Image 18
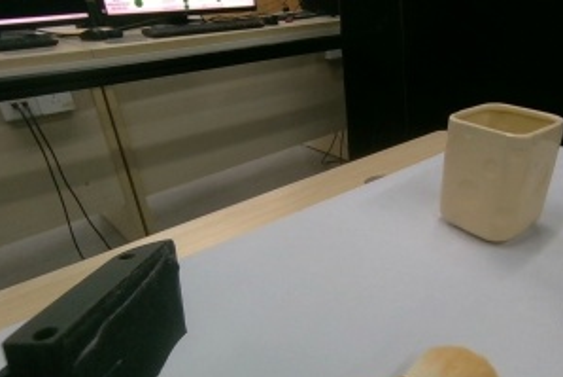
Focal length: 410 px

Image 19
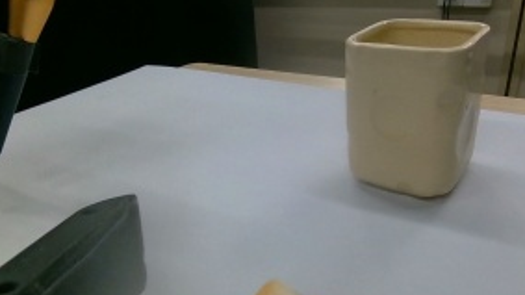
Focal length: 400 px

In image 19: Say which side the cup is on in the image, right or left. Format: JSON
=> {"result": "right"}
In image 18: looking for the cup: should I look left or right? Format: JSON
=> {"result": "right"}
